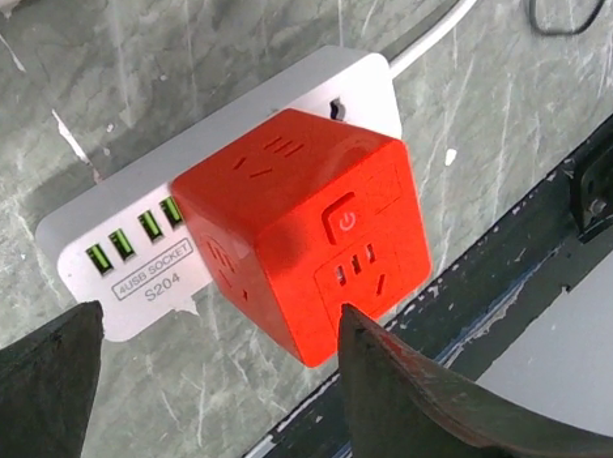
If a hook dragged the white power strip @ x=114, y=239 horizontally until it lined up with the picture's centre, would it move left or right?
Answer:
right
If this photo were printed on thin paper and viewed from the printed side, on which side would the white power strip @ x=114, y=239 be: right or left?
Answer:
left
